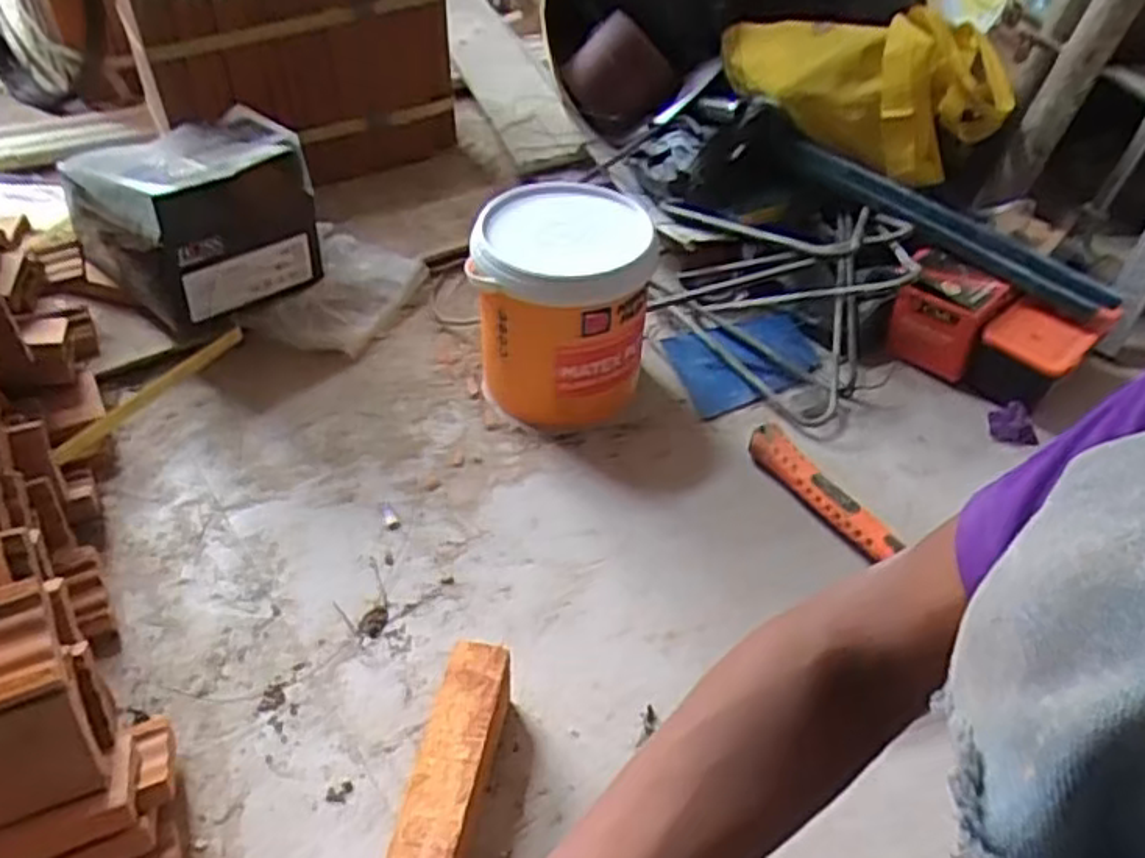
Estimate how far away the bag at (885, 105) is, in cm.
92.2
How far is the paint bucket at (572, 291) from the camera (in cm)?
80.8
